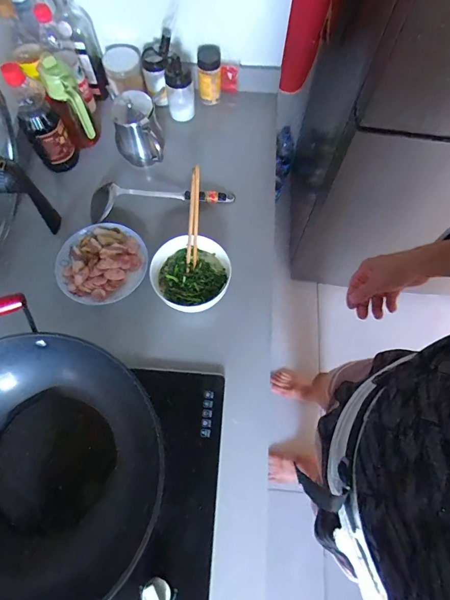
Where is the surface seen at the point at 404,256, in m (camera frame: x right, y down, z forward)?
(0.273, -0.066, 0.524)

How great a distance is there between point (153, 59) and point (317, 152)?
72.5 cm

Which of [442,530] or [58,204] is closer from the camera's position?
[442,530]

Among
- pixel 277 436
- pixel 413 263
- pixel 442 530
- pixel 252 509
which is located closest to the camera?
pixel 442 530

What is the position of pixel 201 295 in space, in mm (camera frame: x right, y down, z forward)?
(-43, -9, 637)

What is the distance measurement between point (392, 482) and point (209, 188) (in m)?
0.627

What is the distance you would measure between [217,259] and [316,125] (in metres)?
0.775

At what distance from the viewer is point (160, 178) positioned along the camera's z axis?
0.813 meters

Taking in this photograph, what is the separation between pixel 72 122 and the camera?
0.731 m

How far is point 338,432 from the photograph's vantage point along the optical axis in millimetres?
461

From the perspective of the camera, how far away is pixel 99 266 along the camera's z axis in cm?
66.6

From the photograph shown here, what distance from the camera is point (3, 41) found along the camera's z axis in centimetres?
68.6

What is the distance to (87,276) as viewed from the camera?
2.171 ft

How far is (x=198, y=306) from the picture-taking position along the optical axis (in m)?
0.611

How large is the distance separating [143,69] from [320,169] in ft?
2.576

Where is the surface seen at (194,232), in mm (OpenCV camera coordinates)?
(-58, -126, 646)

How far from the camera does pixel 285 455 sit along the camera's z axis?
120.9cm

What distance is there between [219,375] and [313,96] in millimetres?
861

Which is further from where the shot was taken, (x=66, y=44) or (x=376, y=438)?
(x=66, y=44)

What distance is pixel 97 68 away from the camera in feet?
2.527

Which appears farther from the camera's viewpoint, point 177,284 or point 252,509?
point 252,509

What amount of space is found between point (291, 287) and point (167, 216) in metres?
0.792

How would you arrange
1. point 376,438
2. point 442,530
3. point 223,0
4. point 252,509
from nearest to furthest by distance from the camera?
point 442,530 → point 376,438 → point 223,0 → point 252,509
